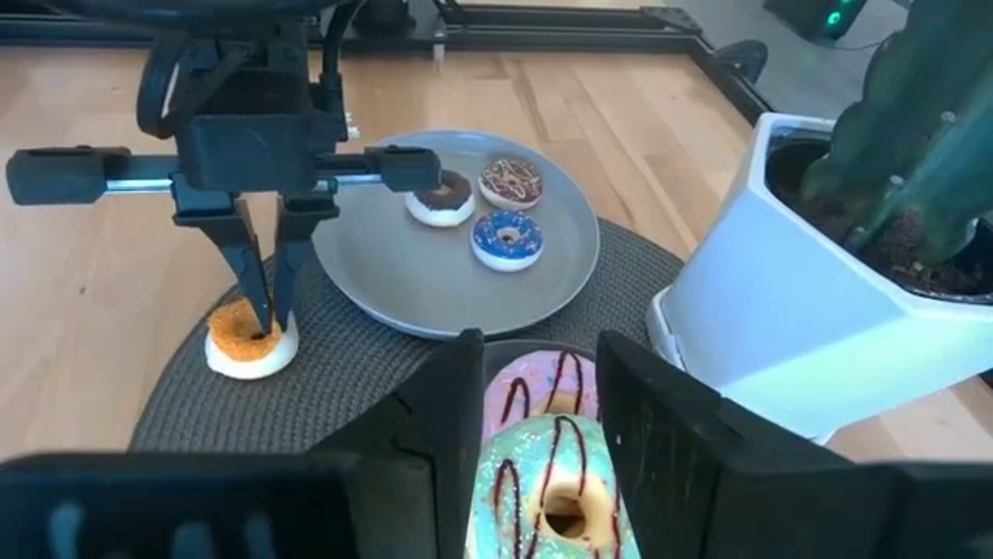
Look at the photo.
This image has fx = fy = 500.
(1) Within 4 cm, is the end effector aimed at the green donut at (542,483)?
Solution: nope
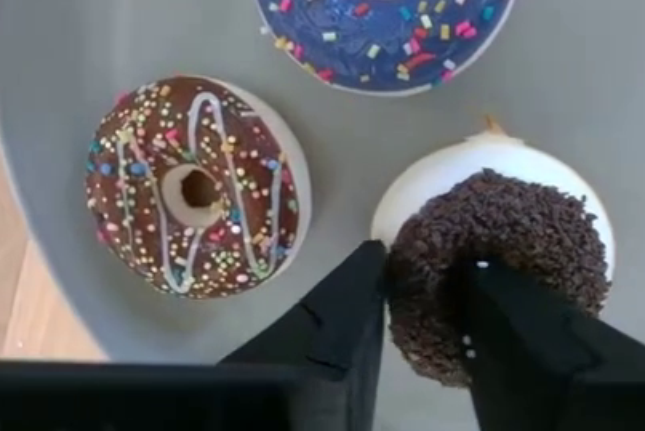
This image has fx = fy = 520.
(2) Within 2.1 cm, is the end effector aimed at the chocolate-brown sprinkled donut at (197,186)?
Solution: nope
